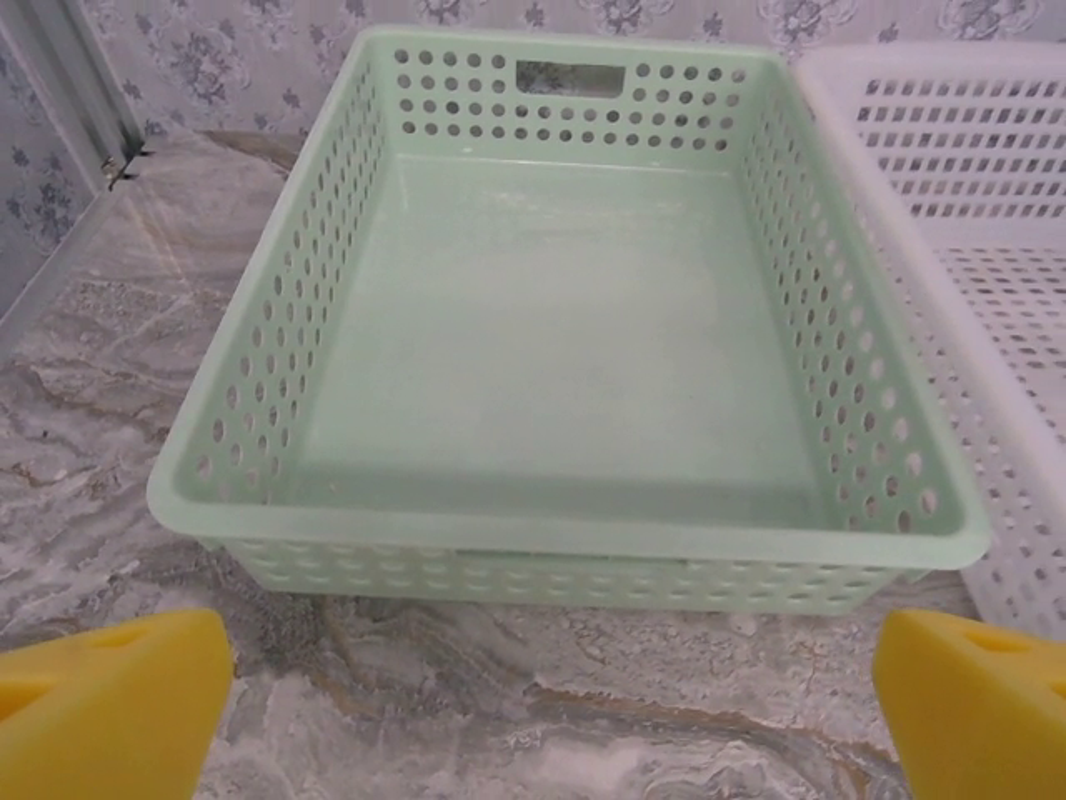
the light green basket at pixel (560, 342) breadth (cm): 25
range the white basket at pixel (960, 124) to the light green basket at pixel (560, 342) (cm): 26
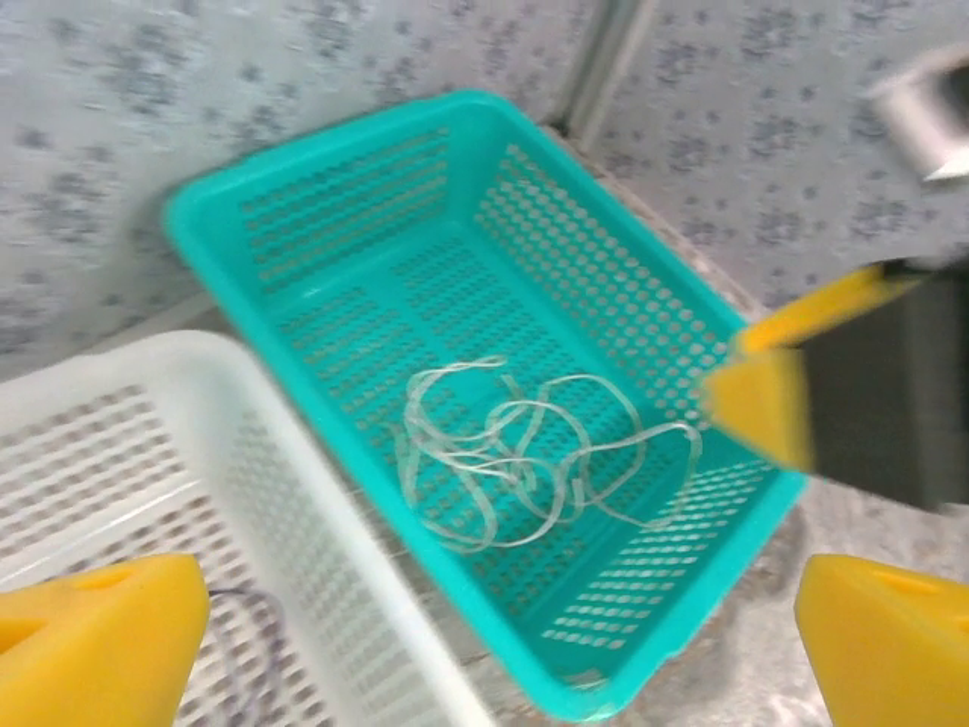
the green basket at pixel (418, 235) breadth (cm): 36
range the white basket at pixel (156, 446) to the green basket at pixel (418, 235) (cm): 26
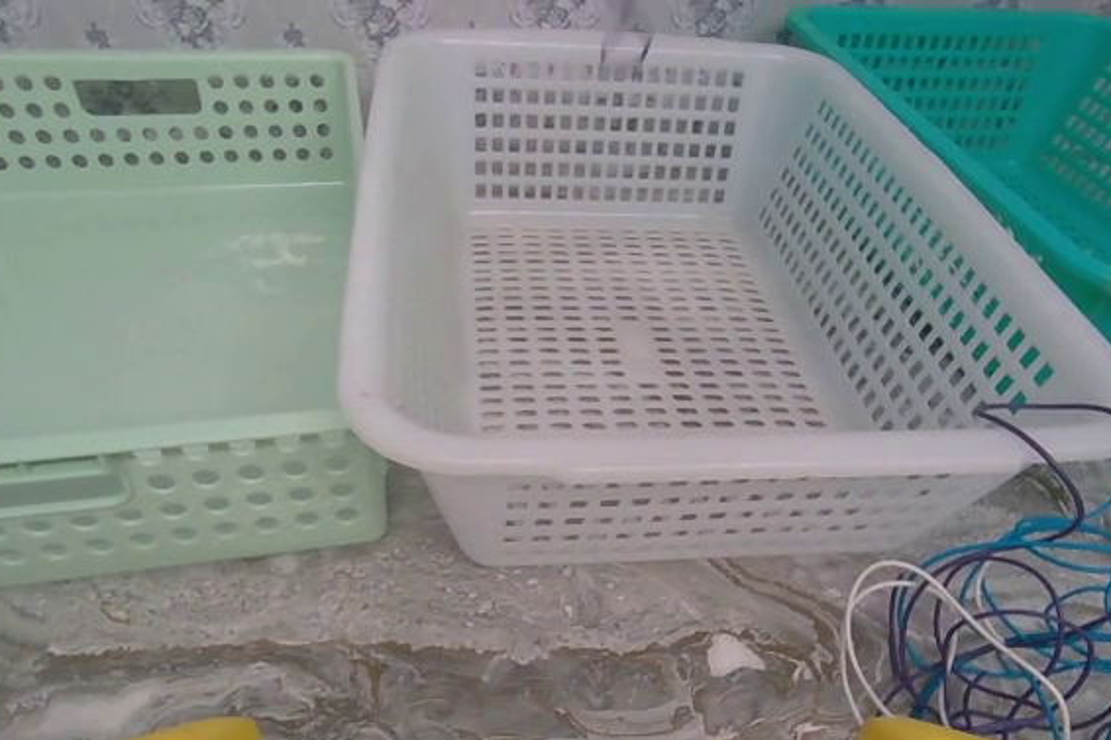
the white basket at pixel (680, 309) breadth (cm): 26
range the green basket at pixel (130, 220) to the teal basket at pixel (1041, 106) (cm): 66
